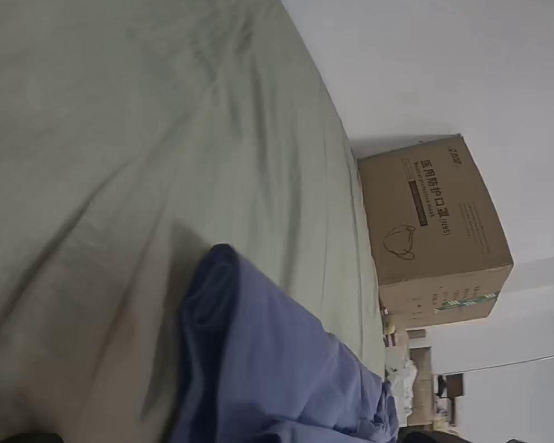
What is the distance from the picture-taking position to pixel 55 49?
101 mm

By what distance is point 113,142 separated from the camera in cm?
12.3

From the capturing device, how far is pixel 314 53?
982 mm

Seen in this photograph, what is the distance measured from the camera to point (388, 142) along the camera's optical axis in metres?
1.297

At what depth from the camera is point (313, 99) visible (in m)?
0.661

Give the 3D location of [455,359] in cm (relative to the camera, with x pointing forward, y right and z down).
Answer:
(266.9, 182.6, 125.3)

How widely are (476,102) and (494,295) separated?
74.4 cm

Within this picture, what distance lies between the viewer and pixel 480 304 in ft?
3.691

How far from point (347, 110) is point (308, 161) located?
836mm

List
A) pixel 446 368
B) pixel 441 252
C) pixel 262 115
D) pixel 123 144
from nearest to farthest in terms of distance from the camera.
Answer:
pixel 123 144, pixel 262 115, pixel 441 252, pixel 446 368

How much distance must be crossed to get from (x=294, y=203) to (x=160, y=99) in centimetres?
19.3

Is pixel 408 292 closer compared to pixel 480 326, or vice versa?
pixel 408 292

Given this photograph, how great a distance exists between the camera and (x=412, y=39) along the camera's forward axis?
91.1cm

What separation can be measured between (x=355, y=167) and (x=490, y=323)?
8.602 feet

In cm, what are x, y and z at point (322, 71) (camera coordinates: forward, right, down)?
(103.9, 16.4, -52.0)

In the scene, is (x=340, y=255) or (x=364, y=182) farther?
(x=364, y=182)

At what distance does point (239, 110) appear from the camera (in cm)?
25.7

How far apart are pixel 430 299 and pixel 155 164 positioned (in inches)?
46.43

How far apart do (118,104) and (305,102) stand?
1.570 ft

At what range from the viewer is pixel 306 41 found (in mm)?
947

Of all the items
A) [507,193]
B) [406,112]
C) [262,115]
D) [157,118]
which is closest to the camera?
[157,118]

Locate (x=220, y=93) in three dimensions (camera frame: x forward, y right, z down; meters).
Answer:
(0.232, -0.040, -0.099)

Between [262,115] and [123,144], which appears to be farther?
[262,115]
